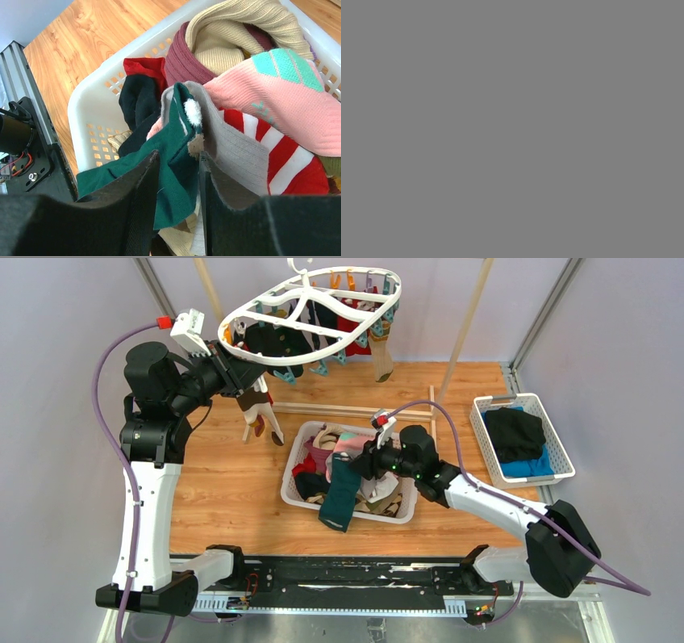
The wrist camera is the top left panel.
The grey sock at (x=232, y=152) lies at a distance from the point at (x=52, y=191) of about 0.354 m.
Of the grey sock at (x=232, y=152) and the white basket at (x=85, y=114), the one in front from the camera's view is the grey sock.
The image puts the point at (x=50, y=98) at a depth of 0.481 m.
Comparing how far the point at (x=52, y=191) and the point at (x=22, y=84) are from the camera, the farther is the point at (x=22, y=84).
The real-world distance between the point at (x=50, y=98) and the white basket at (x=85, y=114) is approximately 0.244 m.
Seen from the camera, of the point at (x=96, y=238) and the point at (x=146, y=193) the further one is the point at (x=146, y=193).
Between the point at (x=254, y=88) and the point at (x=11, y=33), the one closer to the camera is the point at (x=254, y=88).
